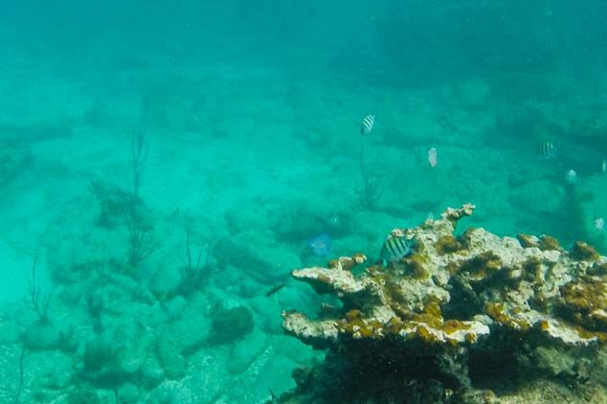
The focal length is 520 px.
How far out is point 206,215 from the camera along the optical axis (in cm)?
1291

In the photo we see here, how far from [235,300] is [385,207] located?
5127 mm

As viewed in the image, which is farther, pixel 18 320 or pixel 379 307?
pixel 18 320

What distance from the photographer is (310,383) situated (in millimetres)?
4011

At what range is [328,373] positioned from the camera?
3.87 m

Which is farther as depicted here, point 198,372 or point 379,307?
point 198,372

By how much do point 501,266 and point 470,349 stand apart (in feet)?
2.42

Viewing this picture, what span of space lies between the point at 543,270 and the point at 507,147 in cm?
1516

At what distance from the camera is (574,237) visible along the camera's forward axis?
11596 mm

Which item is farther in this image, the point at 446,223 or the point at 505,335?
the point at 446,223

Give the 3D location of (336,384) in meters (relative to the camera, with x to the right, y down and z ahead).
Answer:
(0.22, 1.24, 3.72)

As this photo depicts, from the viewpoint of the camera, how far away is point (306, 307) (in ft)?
30.0

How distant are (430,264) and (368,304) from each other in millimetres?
765

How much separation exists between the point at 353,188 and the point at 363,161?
1914 mm

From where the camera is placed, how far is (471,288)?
12.7 feet

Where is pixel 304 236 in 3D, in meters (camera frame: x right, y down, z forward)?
(0.02, 0.75, 11.69)

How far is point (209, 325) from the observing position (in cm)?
876

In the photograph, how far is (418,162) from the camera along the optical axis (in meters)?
16.4

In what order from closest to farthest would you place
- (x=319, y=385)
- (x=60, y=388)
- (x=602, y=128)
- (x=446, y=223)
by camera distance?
(x=319, y=385)
(x=446, y=223)
(x=60, y=388)
(x=602, y=128)

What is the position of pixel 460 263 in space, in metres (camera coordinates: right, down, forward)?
(1.20, 0.46, 4.10)

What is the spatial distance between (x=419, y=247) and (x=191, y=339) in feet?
17.6

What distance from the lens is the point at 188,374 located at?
798cm

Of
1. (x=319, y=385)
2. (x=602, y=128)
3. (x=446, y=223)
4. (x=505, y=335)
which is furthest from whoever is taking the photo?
(x=602, y=128)
